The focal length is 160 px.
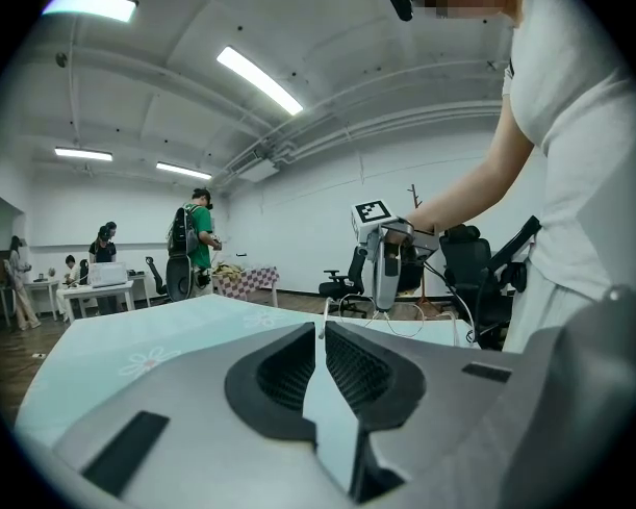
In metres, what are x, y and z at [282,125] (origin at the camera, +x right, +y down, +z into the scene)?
(-0.596, -2.170, 2.144)

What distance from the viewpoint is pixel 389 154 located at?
2312 millimetres

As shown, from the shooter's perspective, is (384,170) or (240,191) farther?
(240,191)

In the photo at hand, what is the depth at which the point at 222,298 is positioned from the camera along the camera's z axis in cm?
76.0

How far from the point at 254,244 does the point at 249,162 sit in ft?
6.282

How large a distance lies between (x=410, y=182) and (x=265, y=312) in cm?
275.5

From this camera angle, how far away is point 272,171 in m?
3.162

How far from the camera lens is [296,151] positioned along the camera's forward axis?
2652mm

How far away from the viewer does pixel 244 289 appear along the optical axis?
1.995 metres

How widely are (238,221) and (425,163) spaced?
449.6cm

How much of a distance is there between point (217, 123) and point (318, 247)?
2999 mm

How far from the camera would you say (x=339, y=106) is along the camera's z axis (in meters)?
1.976

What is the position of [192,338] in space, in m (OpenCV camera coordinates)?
(-0.353, 0.242, 0.345)

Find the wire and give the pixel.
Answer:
[324,312]

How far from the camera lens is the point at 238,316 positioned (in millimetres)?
521

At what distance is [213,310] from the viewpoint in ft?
1.883

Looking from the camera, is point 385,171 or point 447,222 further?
point 385,171

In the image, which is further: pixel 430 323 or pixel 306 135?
pixel 306 135
